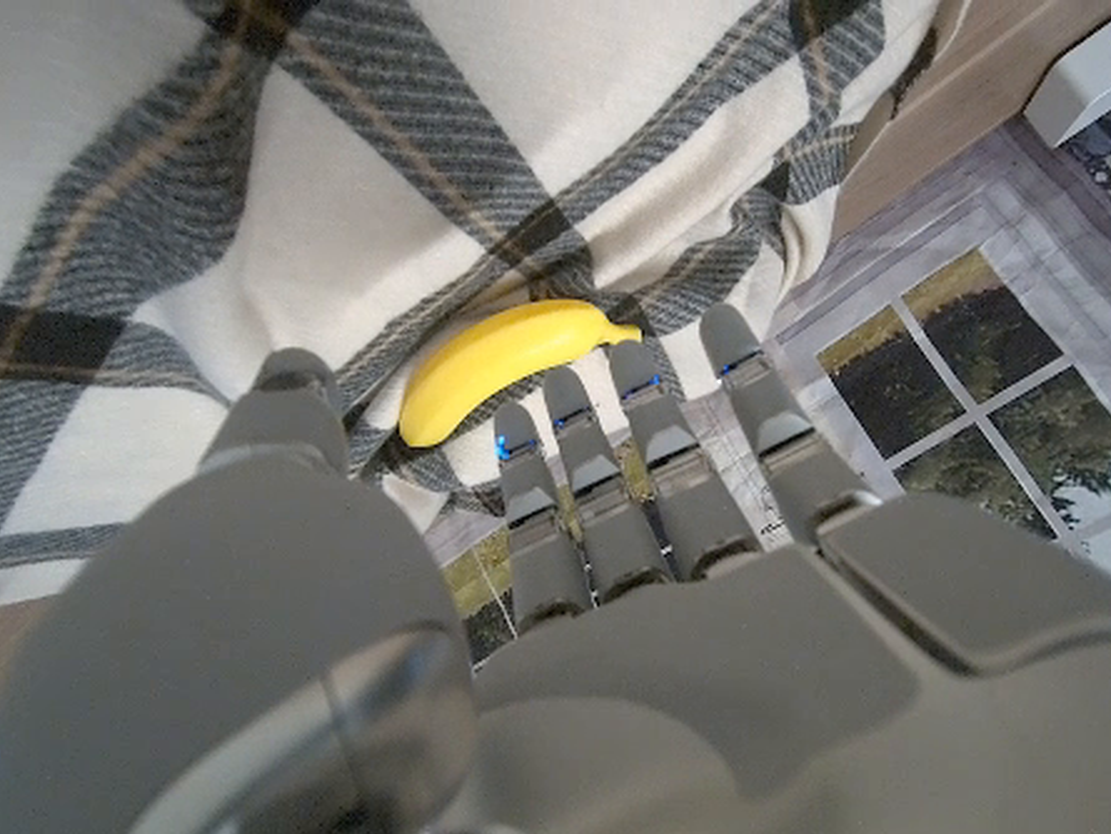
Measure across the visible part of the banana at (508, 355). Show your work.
True size ~ 13.2 cm
Opposite edges: (400, 412), (598, 310)
Apparent size = sqrt((598 - 400)**2 + (412 - 310)**2) = 223 px
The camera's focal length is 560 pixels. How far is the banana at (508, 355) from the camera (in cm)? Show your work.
Depth = focal length * true size / apparent size = 560 * 13.2 / 223 = 33.1 cm
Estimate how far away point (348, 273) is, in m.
0.239
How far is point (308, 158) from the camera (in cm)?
18.0
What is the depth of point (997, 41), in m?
0.377
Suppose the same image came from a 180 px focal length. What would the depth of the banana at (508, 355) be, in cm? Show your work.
Depth = focal length * true size / apparent size = 180 * 13.2 / 223 = 10.7 cm
